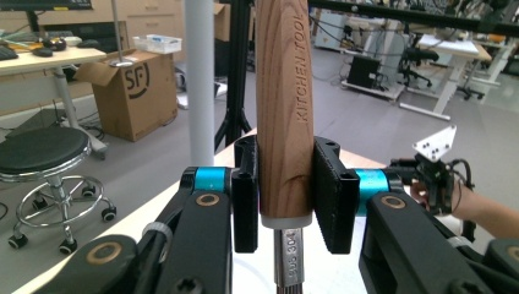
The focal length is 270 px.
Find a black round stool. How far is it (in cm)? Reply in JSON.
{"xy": [45, 151], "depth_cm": 97.9}
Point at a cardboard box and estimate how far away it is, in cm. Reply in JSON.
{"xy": [136, 88], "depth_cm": 181.2}
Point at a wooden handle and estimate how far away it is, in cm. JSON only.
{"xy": [285, 195], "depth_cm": 7.9}
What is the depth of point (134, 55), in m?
1.866
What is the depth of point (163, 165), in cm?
174.2
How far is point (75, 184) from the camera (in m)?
1.367
